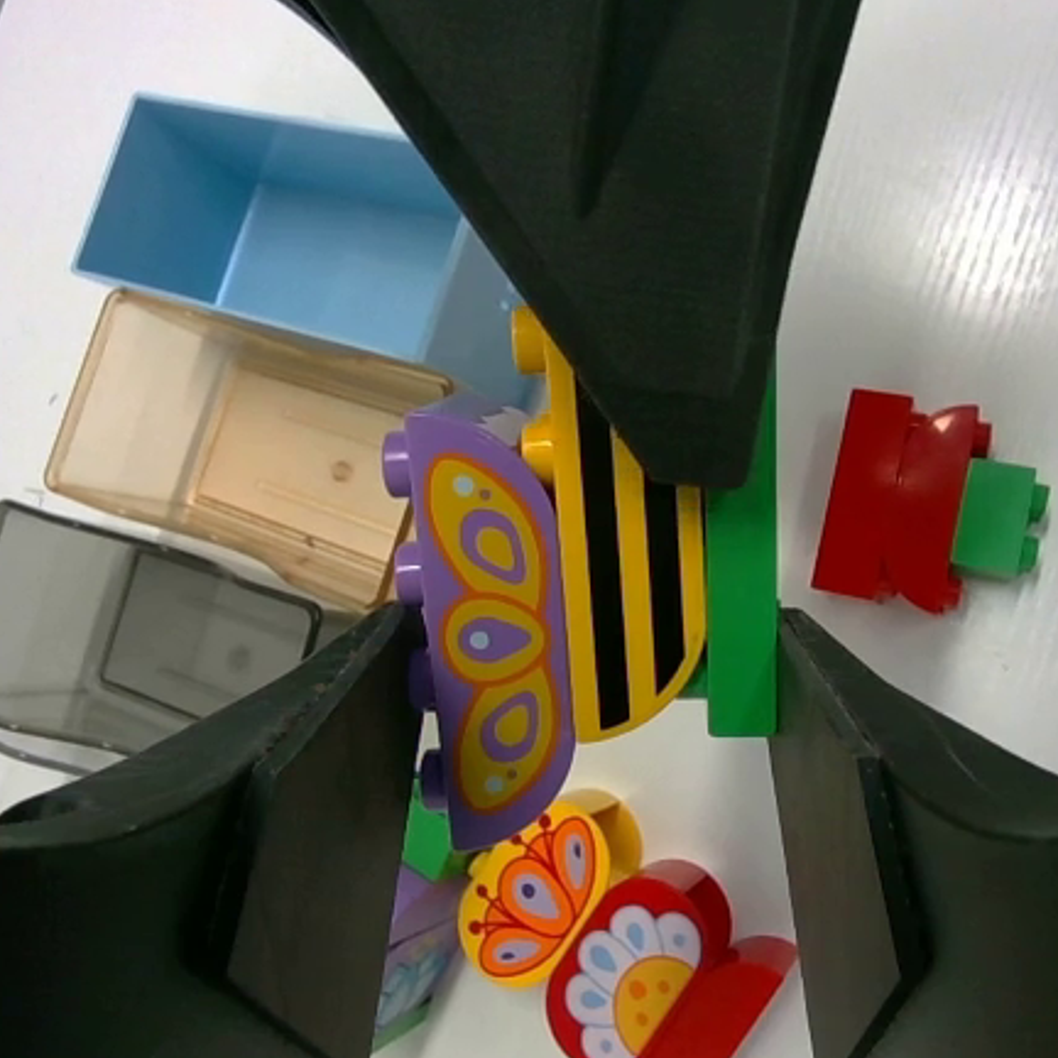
the green lego at [1002, 500] measured width ... 2.0 cm
the green lego at [1002, 500] real-world length ... 3.4 cm
camera-to-green lego at [1002, 500] distance ... 27.9 cm
